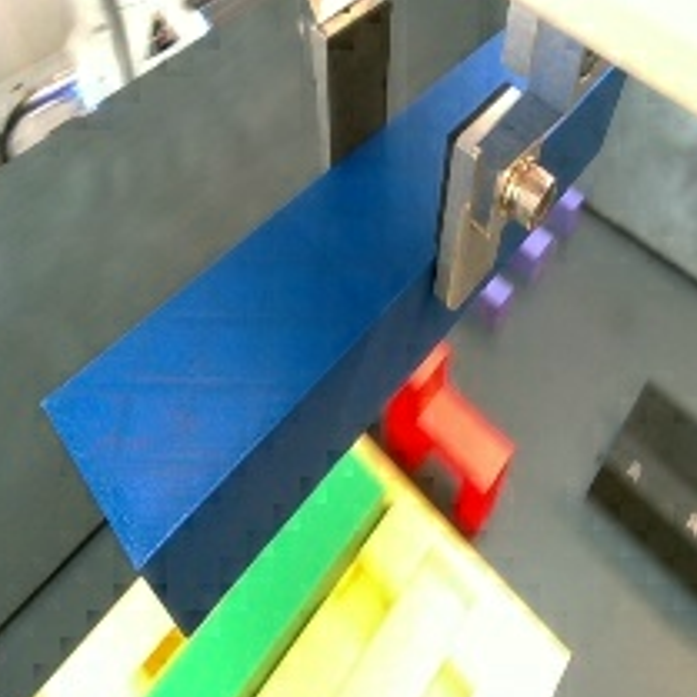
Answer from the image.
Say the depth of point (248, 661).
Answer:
around 304 millimetres
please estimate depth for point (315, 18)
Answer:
around 142 millimetres
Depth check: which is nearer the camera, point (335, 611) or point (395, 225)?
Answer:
point (395, 225)
